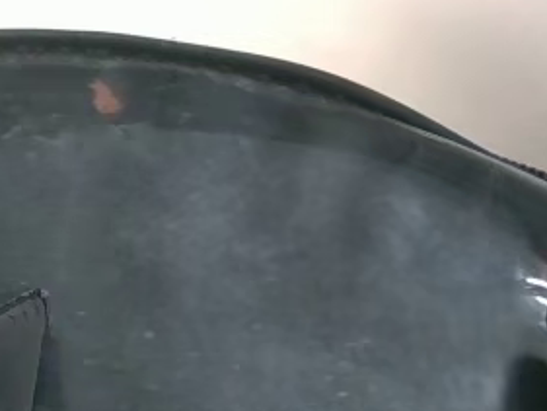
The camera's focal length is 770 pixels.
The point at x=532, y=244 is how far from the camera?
11.8 centimeters.

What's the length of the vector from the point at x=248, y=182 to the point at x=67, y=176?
2.9 centimeters.

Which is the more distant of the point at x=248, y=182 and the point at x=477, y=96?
The point at x=477, y=96.

